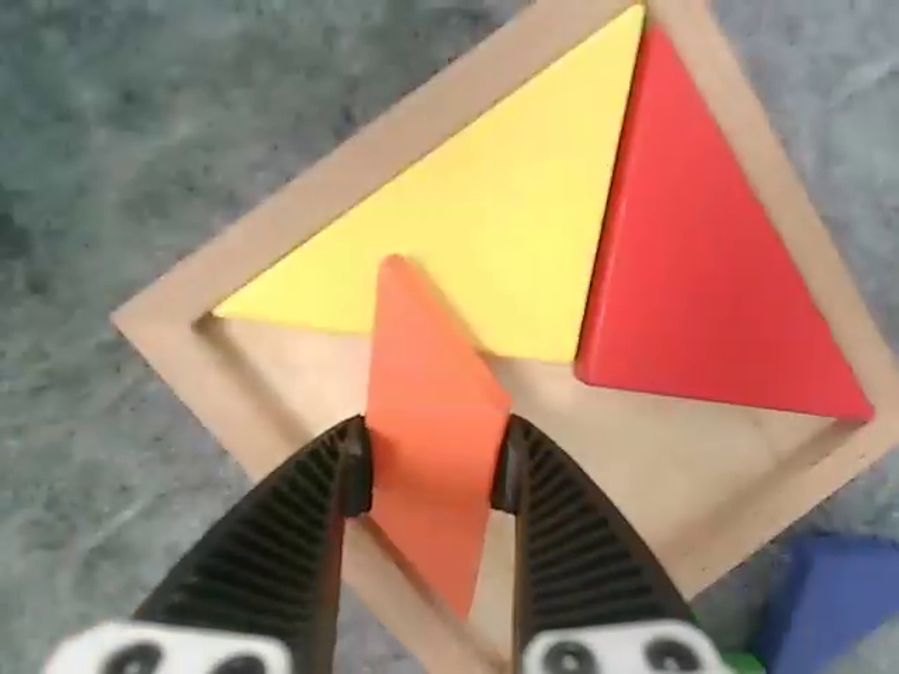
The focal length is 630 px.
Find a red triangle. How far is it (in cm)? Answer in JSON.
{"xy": [688, 281], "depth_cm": 12.7}
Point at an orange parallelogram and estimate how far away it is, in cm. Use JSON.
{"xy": [429, 407], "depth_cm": 11.4}
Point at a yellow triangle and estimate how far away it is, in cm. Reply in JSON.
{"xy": [478, 226], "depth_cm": 11.9}
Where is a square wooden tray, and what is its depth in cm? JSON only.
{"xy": [184, 353], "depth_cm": 11.5}
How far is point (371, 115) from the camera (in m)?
0.121
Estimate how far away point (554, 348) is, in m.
0.125
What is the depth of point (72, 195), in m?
0.115
